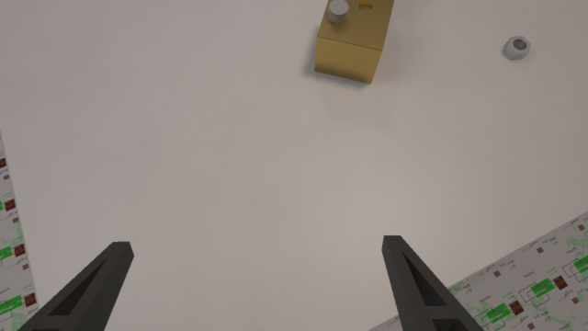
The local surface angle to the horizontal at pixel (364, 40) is 1 deg.
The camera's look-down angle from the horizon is 70 deg.
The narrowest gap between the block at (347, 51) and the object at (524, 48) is 15.4 cm.
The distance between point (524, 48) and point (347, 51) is 23.8 cm.
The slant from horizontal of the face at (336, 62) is 90 deg.
